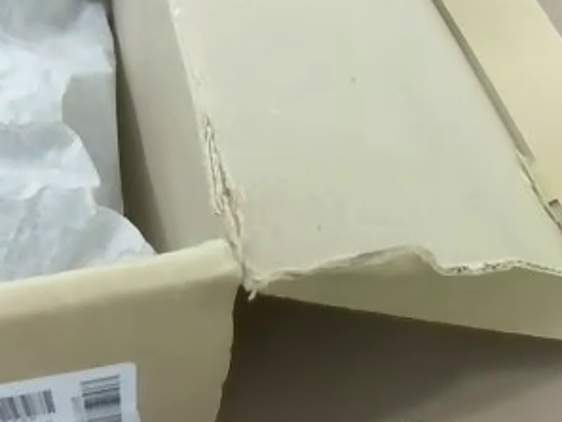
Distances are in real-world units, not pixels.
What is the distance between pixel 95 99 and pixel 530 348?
0.18 m

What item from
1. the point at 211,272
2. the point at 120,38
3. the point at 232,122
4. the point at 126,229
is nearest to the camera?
the point at 211,272

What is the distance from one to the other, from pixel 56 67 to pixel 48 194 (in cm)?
5.2

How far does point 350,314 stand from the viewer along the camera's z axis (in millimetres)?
239

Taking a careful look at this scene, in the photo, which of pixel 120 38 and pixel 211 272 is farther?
pixel 120 38

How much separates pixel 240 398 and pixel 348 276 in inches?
4.68

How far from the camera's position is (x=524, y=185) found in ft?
0.92

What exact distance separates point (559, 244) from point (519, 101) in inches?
3.20

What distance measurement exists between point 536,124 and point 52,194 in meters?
0.23

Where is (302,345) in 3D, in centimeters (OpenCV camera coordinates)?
(0.7, 4.5, 23.0)

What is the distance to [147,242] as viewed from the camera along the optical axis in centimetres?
18.0

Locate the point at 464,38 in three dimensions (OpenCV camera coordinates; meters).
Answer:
(0.094, -0.092, 0.345)

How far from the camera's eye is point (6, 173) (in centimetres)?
15.8

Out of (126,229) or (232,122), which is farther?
(126,229)

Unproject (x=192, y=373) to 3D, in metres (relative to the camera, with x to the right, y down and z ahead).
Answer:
(-0.017, 0.030, 0.127)

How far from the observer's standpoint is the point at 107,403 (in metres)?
0.13

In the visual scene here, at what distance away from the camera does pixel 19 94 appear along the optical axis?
0.17 metres

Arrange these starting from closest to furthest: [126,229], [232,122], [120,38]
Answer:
1. [232,122]
2. [126,229]
3. [120,38]

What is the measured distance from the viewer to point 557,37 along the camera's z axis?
1.010 feet

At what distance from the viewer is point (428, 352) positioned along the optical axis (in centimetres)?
23.7

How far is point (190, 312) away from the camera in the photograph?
0.357 ft

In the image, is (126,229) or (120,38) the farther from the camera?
(120,38)

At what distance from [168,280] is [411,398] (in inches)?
5.83
